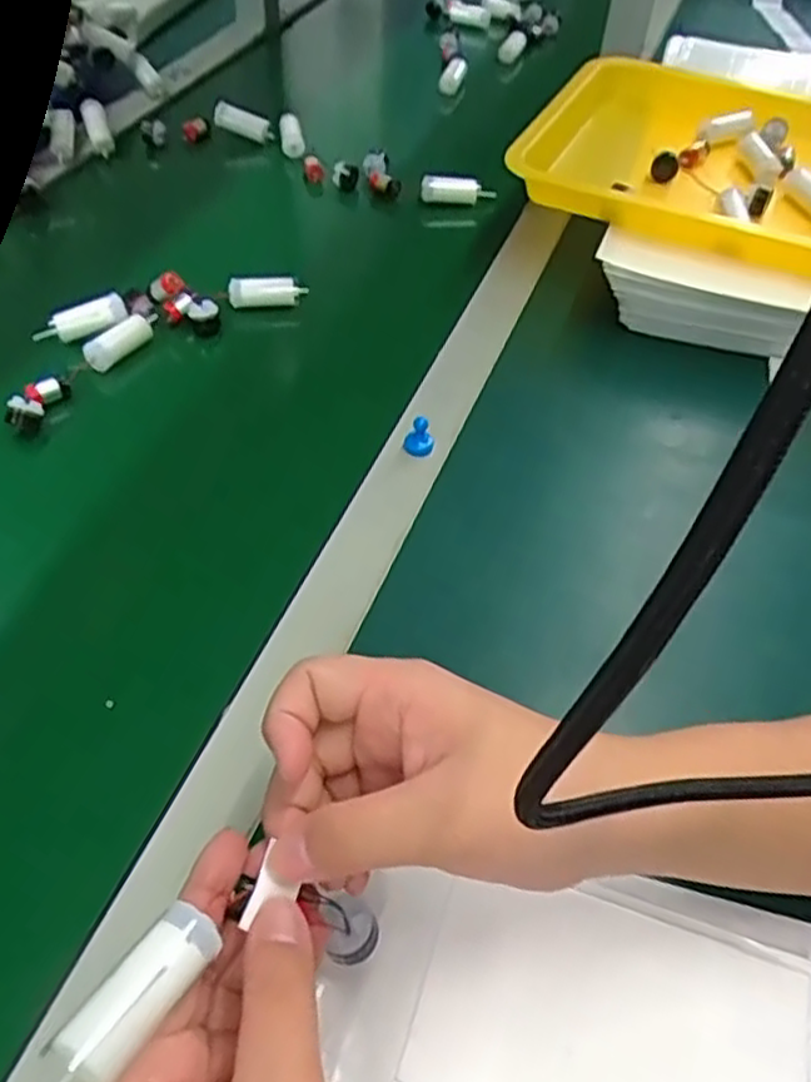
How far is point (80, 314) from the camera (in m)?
0.571
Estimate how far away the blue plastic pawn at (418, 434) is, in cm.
51.3
